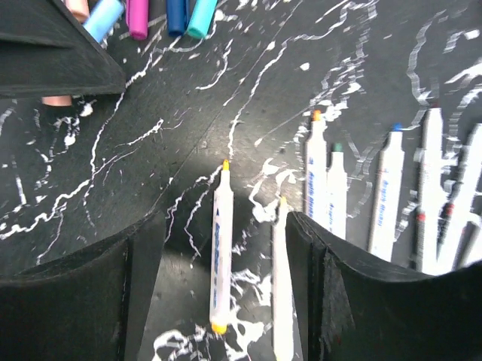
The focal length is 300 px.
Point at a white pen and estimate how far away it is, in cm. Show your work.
Location: (385, 206)
Edge pixels: (377, 190), (399, 193)
Size in the image = sqrt((399 - 377)**2 + (193 - 190)**2) = 22 px
Real size ~ 1.4 cm
Distance from the camera = focal length * real size / size in the image = 300 * 1.4 / 22 = 19.1 cm
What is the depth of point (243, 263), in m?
0.20
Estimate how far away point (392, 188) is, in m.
0.20
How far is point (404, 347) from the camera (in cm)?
5.4
